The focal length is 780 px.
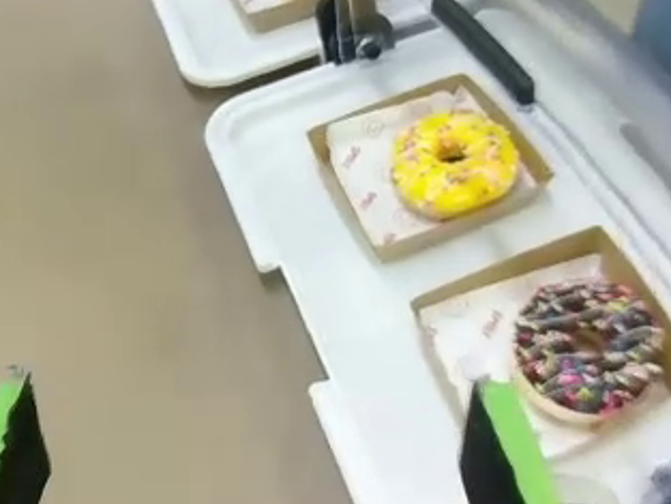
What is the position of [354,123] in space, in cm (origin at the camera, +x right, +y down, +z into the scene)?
(1.6, -10.1, 60.9)

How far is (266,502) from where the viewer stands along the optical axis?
45.3 centimetres

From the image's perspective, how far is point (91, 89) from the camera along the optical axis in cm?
71.6

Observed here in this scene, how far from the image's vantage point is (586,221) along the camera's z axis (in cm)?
54.2

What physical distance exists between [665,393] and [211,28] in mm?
534

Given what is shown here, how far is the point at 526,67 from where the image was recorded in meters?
0.37

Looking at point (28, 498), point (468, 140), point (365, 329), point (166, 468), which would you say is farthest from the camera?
point (468, 140)

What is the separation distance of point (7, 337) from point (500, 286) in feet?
1.18

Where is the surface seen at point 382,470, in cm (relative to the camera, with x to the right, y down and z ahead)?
(3.0, 13.0, 45.3)

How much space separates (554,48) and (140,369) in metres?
0.34

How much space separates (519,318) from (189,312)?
0.754ft

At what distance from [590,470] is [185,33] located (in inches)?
21.50

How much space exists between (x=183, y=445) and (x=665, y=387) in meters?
0.30

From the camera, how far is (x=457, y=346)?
49.8cm

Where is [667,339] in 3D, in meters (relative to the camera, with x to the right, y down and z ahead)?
(0.204, 0.056, 0.445)

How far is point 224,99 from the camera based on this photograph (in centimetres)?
68.1

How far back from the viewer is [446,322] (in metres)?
0.51

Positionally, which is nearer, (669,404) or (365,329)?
(669,404)

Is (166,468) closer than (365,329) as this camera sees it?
Yes

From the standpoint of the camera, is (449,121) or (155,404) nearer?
(155,404)

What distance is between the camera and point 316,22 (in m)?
0.72

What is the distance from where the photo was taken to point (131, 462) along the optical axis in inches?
18.82

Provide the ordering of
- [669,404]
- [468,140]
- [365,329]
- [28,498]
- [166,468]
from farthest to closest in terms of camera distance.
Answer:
[468,140] → [365,329] → [166,468] → [669,404] → [28,498]
